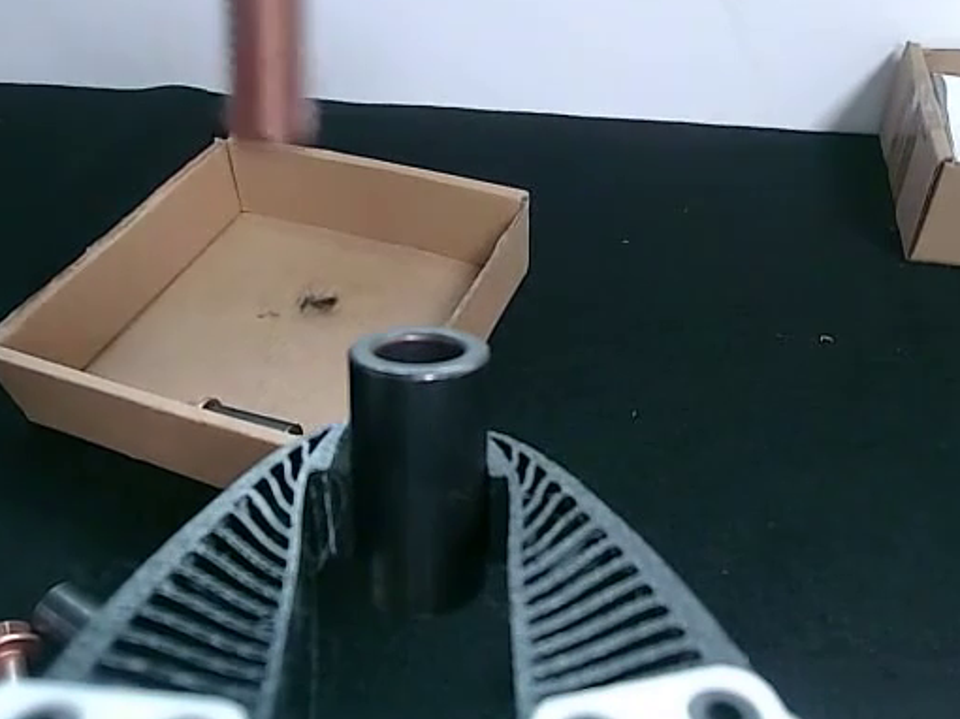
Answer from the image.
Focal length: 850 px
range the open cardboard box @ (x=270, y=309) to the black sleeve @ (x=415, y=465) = 0.27 metres
